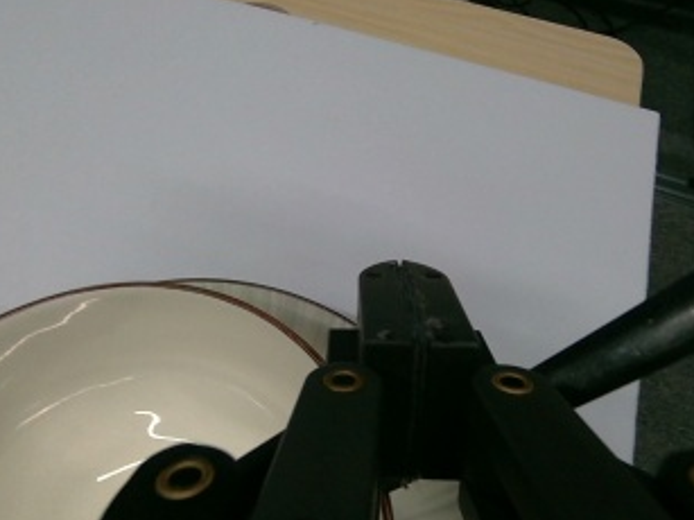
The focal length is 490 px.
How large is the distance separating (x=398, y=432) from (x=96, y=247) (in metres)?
0.18

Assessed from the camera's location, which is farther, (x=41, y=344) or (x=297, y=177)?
(x=297, y=177)

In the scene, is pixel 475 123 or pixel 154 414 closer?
pixel 154 414

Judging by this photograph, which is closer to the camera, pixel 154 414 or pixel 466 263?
pixel 154 414

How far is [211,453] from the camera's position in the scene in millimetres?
60

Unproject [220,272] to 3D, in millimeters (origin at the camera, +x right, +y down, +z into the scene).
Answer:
(-52, 5, 203)

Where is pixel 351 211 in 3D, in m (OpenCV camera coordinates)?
(0.002, -0.022, 0.221)

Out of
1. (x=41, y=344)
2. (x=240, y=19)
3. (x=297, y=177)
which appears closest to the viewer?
(x=41, y=344)

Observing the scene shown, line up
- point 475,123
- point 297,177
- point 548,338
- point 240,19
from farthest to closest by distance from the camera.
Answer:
1. point 240,19
2. point 475,123
3. point 297,177
4. point 548,338

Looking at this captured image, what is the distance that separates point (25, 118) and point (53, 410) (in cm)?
18.9

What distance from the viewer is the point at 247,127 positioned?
0.814 ft

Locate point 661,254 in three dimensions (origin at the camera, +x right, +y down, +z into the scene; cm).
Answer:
(69.2, -1.2, 107.2)

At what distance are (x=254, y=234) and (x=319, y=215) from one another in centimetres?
3.0

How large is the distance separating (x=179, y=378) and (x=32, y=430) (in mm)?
38

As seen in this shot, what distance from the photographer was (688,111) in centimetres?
132.6

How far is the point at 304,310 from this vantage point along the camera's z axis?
163 mm

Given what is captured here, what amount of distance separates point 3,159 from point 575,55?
34.0 cm

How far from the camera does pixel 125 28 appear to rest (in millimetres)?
289

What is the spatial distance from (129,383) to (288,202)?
0.12 metres

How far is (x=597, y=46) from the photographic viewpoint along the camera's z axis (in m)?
0.33

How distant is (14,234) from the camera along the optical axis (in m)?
0.21

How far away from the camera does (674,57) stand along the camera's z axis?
1.45 meters

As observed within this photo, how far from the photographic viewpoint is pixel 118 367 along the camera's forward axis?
0.12m
